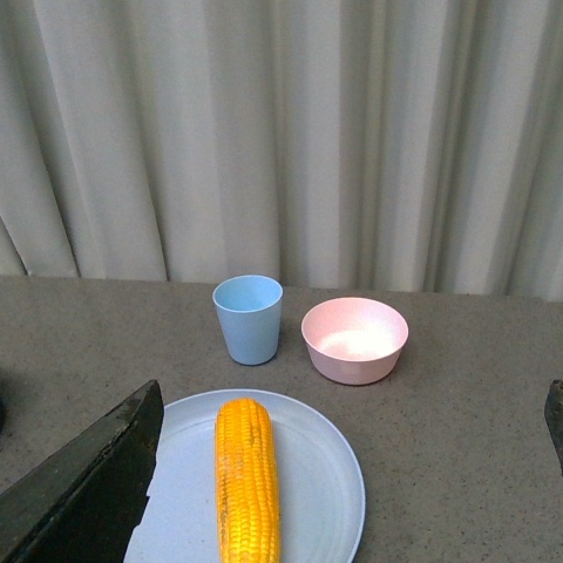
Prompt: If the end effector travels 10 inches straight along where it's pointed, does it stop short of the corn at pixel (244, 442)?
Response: no

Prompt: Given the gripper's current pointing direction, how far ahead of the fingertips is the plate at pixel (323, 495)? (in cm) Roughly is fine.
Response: 17 centimetres

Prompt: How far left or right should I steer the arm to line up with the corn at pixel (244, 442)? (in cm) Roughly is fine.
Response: 6 centimetres to the left

